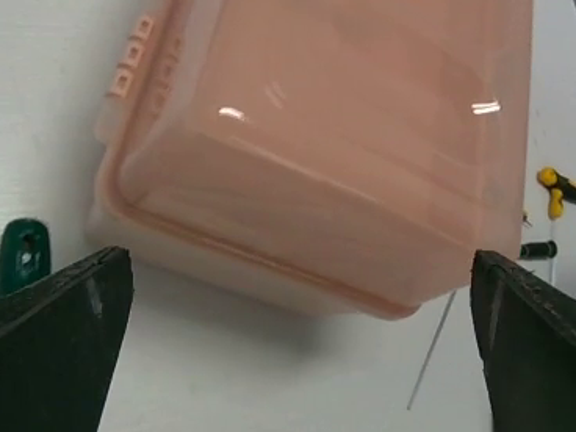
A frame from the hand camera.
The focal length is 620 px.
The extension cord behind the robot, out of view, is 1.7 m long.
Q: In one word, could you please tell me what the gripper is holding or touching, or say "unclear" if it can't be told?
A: Unclear
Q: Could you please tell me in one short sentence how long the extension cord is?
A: The extension cord is 1.7 m long.
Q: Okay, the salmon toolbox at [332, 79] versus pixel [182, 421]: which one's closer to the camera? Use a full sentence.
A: Comparing the salmon toolbox at [332, 79] with pixel [182, 421], the nearer to the camera is the salmon toolbox at [332, 79].
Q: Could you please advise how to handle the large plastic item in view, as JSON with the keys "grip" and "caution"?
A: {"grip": "hold it gently but firmly by opposite sides", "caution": "the smooth plastic may slip, so avoid squeezing hard or tilting it suddenly"}
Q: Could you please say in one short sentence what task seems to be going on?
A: The gripper seems to be approaching or handling a pinkish plastic container on a pale surface with tools around it.
